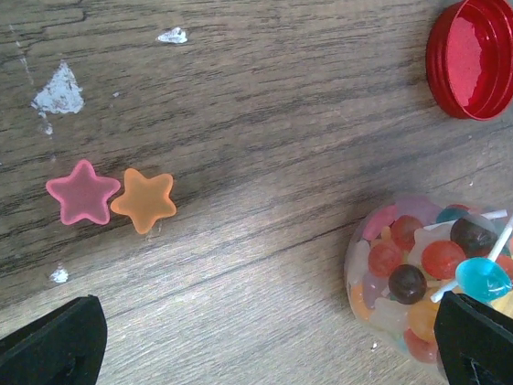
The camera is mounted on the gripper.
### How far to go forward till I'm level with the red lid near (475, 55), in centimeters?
14.0 centimeters

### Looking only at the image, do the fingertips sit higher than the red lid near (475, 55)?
no

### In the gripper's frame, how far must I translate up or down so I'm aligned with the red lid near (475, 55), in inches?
2.1 inches up

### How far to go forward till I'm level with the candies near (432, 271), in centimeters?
3.5 centimeters

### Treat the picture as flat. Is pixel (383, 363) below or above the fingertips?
below

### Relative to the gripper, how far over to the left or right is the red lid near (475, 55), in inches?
4.5 inches right

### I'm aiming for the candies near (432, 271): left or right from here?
right

